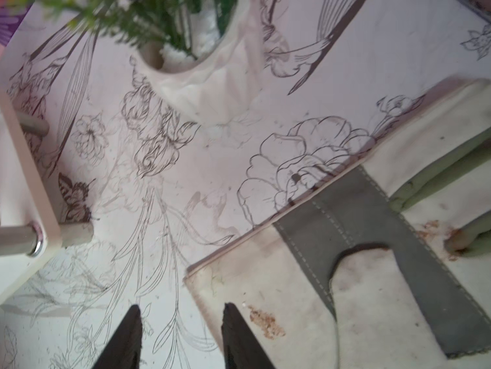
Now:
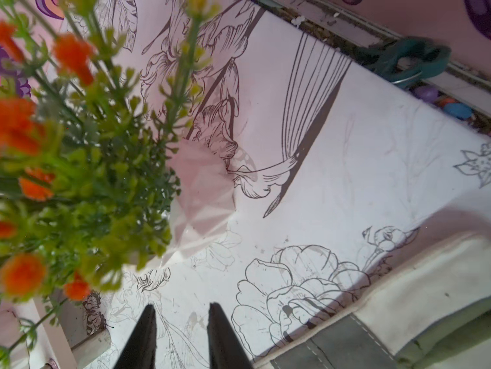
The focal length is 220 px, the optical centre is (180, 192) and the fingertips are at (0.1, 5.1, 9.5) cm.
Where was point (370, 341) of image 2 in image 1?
[371, 187]
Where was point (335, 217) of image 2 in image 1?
[355, 90]
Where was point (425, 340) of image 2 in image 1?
[418, 180]
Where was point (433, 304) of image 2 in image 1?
[429, 148]
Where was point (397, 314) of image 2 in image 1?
[398, 162]
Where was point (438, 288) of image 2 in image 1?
[436, 133]
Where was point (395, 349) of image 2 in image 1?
[391, 191]
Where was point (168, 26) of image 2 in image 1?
out of view
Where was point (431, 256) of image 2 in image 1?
[437, 104]
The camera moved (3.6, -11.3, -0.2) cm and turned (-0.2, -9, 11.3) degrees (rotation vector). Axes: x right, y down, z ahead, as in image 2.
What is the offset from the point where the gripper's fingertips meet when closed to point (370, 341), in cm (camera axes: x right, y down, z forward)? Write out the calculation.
Same point in image 1: (371, 187)
Lens distortion: small
Without the rotation = (371, 187) rotated by (0.2, 9, -11.3) degrees = (436, 138)
Parallax in y = 138 - 341 = -203 px
Pixels from centre = 138 - 192 = -54 px
Depth = (focal length * move down - pixels from centre * move ahead) / parallax = (220 * (-11.3) - (-54) * (-0.2)) / (-203) = (-2486 - 10.8) / (-203) = -2496.8 / (-203) = 12.3 cm
Right of the camera: about 10.7 cm
Down from the camera: about 7.7 cm
From the fingertips = (right, down, depth) - fingertips = (10.7, 7.7, 12.3) - (0.1, 5.1, 9.5) = (10.6, 2.6, 2.8) cm
If I closed now, would that point be between the fingertips? no
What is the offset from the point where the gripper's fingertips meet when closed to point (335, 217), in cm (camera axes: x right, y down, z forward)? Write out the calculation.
Same point in image 1: (355, 90)
Lens distortion: small
Without the rotation = (355, 90) rotated by (0.2, 9, -11.3) degrees = (391, 33)
Parallax in y = 33 - 217 = -184 px
Pixels from centre = 33 - 192 = -159 px
Depth = (focal length * move down - pixels from centre * move ahead) / parallax = (220 * (-11.3) - (-159) * (-0.2)) / (-184) = (-2486 - 31.8) / (-184) = -2517.8 / (-184) = 13.7 cm
Right of the camera: about 9.6 cm
Down from the camera: about 1.4 cm
From the fingertips = (right, down, depth) - fingertips = (9.6, 1.4, 13.7) - (0.1, 5.1, 9.5) = (9.5, -3.7, 4.2) cm
If I closed now, would that point be between the fingertips? no
